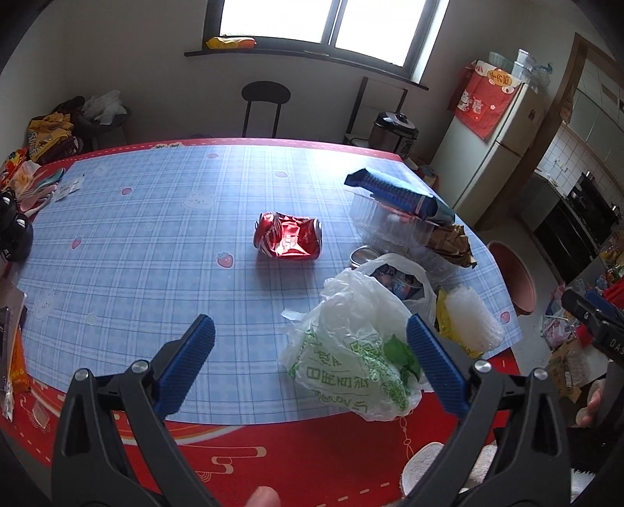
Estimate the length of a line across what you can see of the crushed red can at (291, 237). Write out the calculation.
Physical size ≈ 9.6 cm
Edges: (255, 231), (322, 242)
Apparent size = sqrt((322 - 255)^2 + (242 - 231)^2) = 68 px
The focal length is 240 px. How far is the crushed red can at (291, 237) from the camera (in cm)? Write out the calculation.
Depth = focal length * physical size / apparent size = 240 * 9.6 / 68 = 33.9 cm
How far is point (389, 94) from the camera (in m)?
1.32
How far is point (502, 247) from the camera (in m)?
0.61
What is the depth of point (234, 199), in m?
0.44
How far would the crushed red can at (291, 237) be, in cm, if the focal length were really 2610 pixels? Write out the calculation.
Depth = focal length * physical size / apparent size = 2610 * 9.6 / 68 = 368.5 cm
